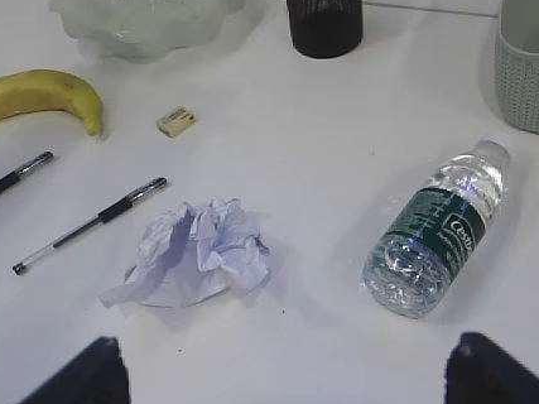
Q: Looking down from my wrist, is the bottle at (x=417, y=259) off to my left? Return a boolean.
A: false
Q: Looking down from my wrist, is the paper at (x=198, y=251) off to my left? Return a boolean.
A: true
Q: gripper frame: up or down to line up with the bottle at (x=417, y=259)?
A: In the tool frame, pointing straight at the bottle at (x=417, y=259) requires the gripper to move down.
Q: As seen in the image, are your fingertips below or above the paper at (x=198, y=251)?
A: The fingertips appear below the paper at (x=198, y=251) in the image.
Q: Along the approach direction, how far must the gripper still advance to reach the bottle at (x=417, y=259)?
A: The axial distance from the jaws to the bottle at (x=417, y=259) is 27.4 cm.
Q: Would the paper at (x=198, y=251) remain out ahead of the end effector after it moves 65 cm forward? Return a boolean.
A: false
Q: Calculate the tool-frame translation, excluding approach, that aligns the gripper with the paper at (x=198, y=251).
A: To center the paper at (x=198, y=251) on the tool axis, the gripper moves 5.4 cm to the left and 12.5 cm down.
